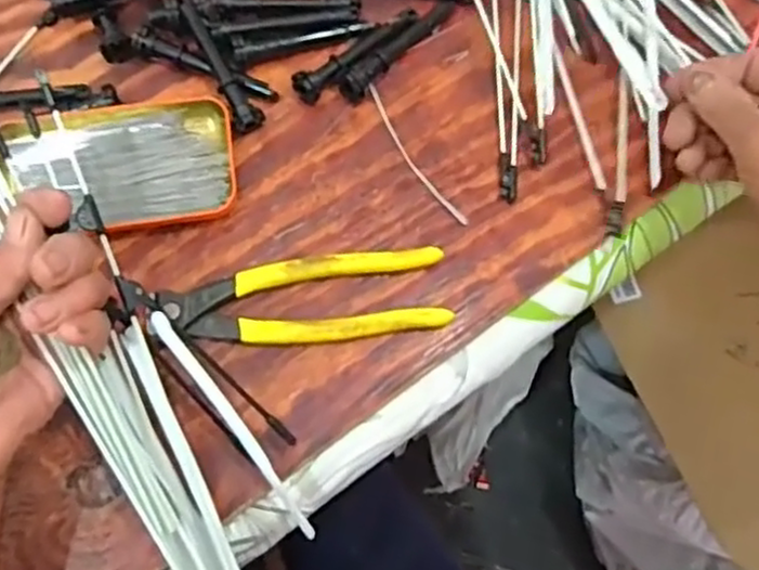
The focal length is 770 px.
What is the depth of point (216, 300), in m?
0.421
